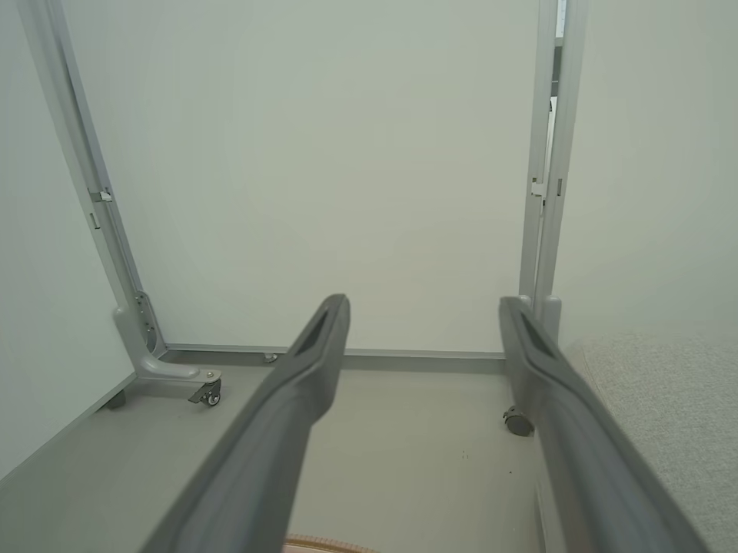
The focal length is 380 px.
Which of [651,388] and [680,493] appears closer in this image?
[680,493]

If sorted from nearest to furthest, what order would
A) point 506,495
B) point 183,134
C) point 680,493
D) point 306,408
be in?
1. point 306,408
2. point 680,493
3. point 506,495
4. point 183,134

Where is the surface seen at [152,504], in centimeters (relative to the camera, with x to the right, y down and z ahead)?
(-39.1, 41.5, 71.2)

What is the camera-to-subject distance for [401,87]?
2.400 ft

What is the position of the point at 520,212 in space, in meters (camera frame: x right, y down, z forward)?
(0.319, -0.136, 0.770)

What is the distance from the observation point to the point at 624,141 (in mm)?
675

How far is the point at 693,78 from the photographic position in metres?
0.610

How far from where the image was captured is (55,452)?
2.822ft

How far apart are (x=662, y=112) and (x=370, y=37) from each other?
570mm

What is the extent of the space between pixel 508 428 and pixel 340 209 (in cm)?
59.3

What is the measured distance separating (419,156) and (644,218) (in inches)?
18.95

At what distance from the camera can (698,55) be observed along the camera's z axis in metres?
0.596

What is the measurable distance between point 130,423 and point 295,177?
2.263 feet

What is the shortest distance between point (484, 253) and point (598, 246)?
239 millimetres

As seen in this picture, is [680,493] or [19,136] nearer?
[680,493]

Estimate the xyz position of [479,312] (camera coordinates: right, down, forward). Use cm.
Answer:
(26.1, 8.7, 87.3)

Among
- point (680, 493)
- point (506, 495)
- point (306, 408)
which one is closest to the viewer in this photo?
point (306, 408)

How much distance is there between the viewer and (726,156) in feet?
2.095

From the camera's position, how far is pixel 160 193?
3.024 ft

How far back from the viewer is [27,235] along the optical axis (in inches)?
28.44

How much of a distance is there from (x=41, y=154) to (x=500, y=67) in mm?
874

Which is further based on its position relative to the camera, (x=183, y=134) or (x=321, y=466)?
(x=183, y=134)

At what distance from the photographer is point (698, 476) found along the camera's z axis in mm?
268
